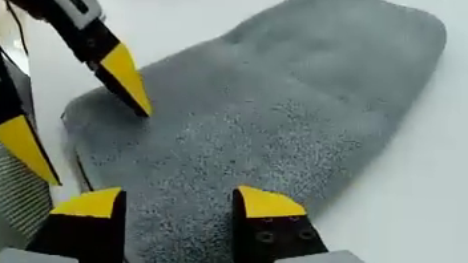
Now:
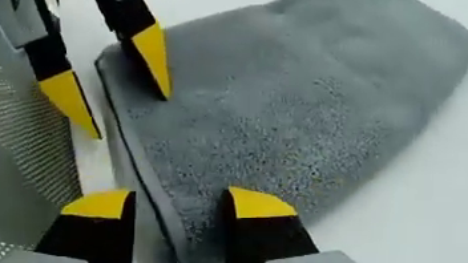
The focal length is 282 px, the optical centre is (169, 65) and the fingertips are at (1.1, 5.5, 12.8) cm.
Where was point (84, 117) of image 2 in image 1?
[40, 163]
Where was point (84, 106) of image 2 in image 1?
[39, 151]
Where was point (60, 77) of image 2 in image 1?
[13, 122]
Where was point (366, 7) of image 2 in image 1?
[329, 17]
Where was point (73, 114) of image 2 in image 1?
[30, 161]
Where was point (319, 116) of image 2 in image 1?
[279, 141]
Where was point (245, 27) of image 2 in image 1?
[202, 62]
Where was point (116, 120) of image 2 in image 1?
[80, 167]
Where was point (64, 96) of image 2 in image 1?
[19, 142]
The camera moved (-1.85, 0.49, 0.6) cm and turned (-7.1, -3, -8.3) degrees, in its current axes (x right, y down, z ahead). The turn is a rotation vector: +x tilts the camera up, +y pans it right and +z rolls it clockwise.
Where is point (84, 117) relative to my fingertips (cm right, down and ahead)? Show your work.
Same point in image 1: (40, 163)
Lens distortion: too large to triangulate
Depth ~ 16.0 cm
Right of the camera ~ -5.1 cm
Down from the camera ~ 3.1 cm
Offset = (right, down, depth) - fingertips = (-5.1, 3.1, 16.0) - (1.1, 5.5, 12.8) = (-6.2, -2.4, 3.2) cm
Between the fingers? no
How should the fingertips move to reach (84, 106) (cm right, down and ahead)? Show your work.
Same point in image 1: (39, 151)
Lens distortion: too large to triangulate
Depth ~ 15.9 cm
Right of the camera ~ -5.0 cm
Down from the camera ~ 2.4 cm
Offset = (right, down, depth) - fingertips = (-5.0, 2.4, 15.9) - (1.1, 5.5, 12.8) = (-6.1, -3.1, 3.1) cm
Between the fingers? no
